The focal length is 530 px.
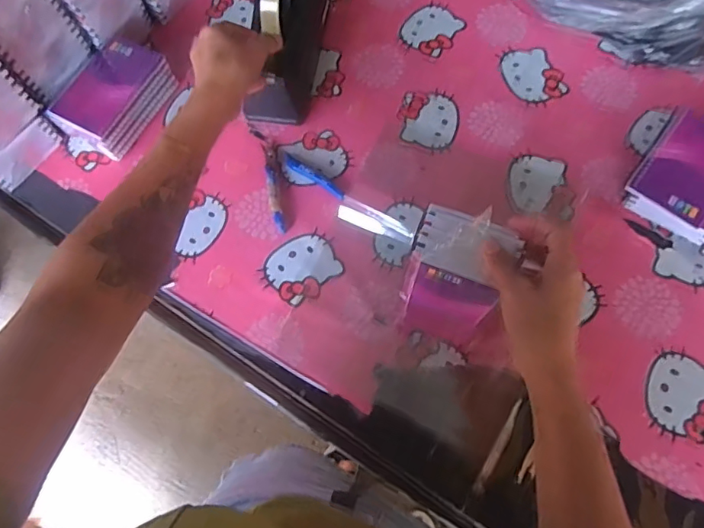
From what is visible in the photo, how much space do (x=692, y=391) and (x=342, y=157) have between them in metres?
0.448

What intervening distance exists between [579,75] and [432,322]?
1.251 feet

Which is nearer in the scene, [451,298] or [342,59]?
[451,298]

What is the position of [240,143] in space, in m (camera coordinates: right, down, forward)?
(-0.142, -0.154, 0.659)

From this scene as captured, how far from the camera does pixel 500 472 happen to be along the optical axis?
533 mm

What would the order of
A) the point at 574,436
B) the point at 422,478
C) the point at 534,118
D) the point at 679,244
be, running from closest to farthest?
the point at 574,436 < the point at 422,478 < the point at 679,244 < the point at 534,118

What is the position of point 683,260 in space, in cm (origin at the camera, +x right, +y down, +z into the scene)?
(36.0, -0.6, 58.7)

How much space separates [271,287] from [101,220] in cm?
22.8

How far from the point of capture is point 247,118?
65.7 cm

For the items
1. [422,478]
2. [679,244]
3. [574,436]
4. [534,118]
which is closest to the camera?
[574,436]

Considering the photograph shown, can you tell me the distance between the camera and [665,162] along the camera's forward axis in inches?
22.77

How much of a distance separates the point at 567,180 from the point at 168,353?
3.786 ft

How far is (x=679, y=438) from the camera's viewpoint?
0.538 metres

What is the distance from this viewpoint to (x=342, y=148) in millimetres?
650

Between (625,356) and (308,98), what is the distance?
0.471 m

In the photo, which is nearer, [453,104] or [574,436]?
[574,436]

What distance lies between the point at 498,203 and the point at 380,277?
0.546 feet

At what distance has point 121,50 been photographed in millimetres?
633

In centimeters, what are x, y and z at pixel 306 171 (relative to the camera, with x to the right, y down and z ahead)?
(-5.5, -11.4, 63.4)

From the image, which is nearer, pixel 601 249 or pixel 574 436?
pixel 574 436

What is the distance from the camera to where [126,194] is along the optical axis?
41.4 cm

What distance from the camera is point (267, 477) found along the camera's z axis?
0.668 m

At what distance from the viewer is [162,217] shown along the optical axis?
421mm
